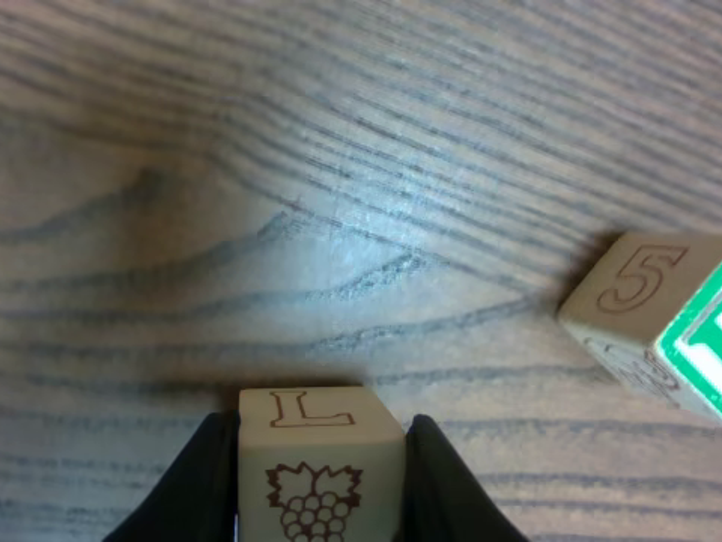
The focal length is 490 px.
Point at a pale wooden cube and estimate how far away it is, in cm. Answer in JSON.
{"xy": [321, 434], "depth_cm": 8.4}
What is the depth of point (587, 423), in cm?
12.9
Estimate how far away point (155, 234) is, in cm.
10.7
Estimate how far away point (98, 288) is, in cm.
10.7
